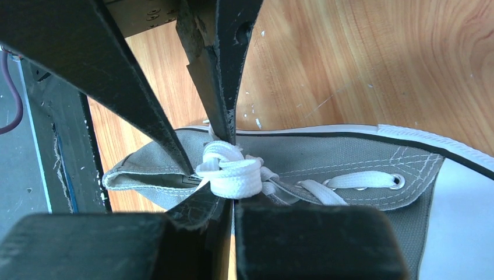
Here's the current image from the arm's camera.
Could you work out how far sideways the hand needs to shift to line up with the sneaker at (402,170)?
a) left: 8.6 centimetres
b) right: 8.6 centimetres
b)
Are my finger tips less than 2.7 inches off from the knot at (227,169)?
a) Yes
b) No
a)
